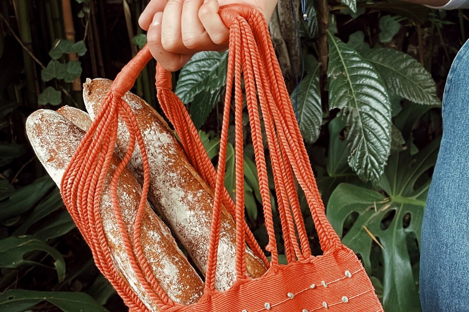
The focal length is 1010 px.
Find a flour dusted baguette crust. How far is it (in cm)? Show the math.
Location: (176, 187)
Edges: (100, 79), (236, 277)
Apparent span = √((236 - 100)² + (277 - 79)²) = 240 px
True span ≈ 22.9 cm
Distance = focal length · true span / apparent span = 1010 · 22.9 / 240 = 96.4 cm
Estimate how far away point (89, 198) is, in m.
0.89
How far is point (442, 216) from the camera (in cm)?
94.8
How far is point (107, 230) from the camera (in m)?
0.92
